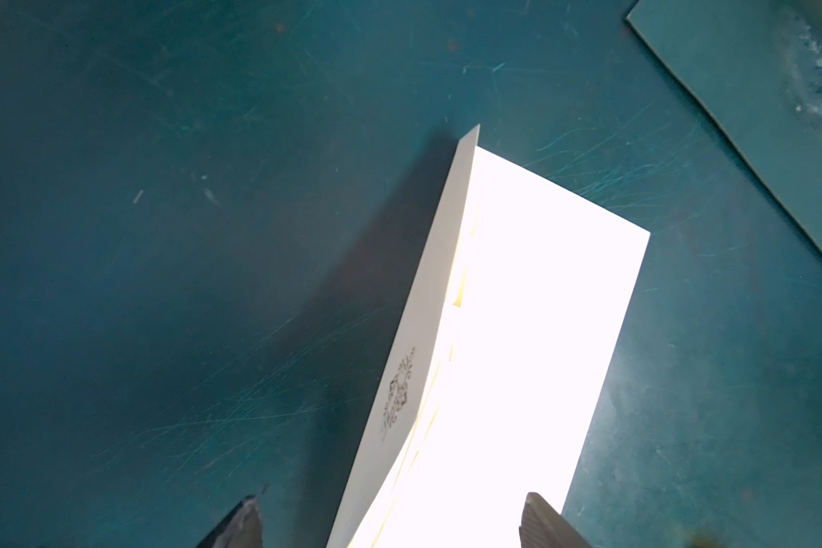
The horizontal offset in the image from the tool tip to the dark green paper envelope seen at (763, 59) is 206 millimetres to the right.
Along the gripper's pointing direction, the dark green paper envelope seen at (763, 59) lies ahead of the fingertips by 159 millimetres.
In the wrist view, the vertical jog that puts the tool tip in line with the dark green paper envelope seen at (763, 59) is 124 millimetres up.
